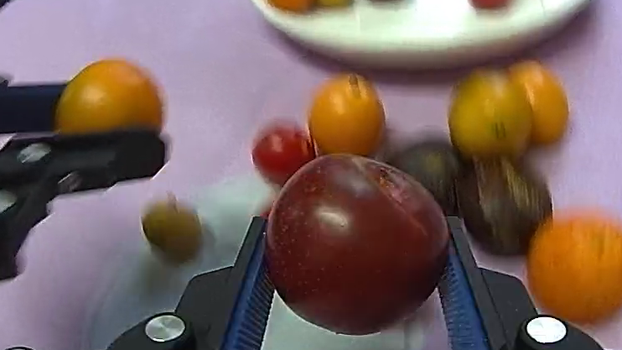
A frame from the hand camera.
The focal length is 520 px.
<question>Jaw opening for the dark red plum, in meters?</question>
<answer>0.039</answer>
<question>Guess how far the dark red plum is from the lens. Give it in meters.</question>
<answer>0.097</answer>
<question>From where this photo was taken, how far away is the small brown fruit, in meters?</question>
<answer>0.221</answer>
